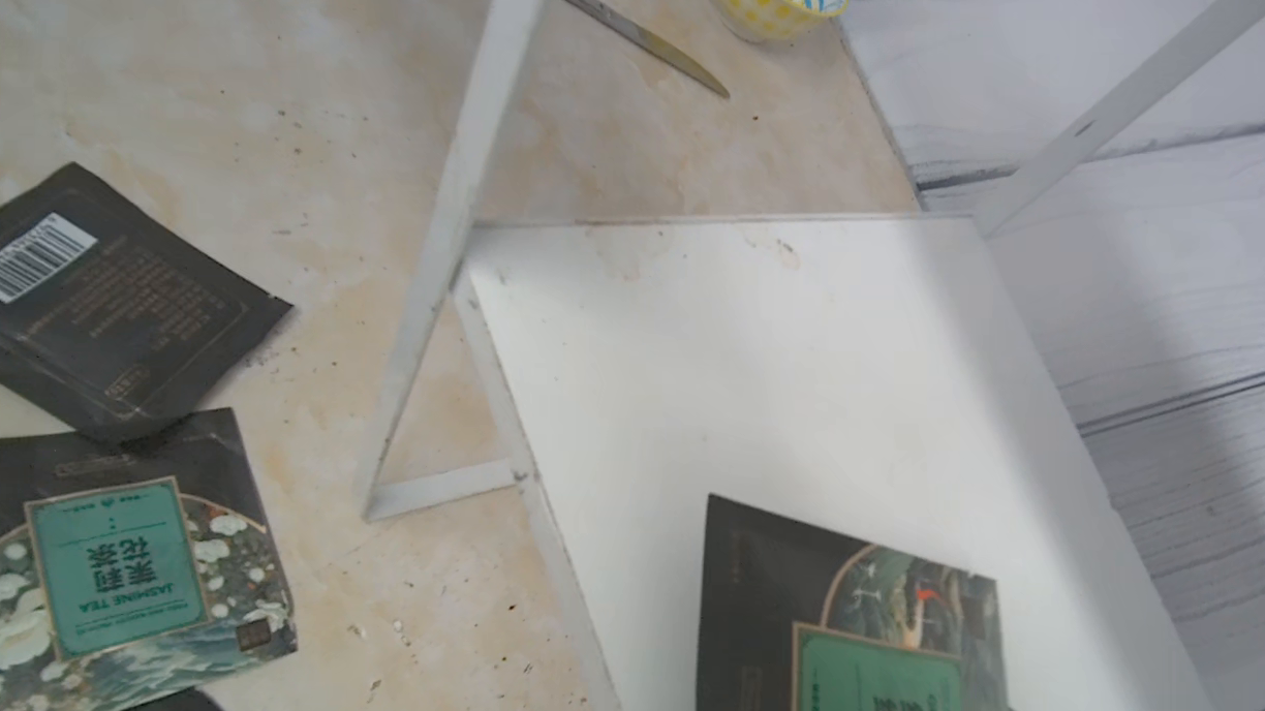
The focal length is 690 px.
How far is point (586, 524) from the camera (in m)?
0.134
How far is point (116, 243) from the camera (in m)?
0.255
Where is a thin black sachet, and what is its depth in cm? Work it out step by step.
Position in the image: (63, 295)
Edges: (14, 391), (136, 207)
Size in pixels = √((136 − 14)² + (391 − 207)²) = 221 px
Real size ≈ 7.6 cm
Depth = focal length × real size ÷ size in pixels = 690 × 7.6 ÷ 221 = 23.7 cm
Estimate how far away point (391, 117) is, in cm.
33.6
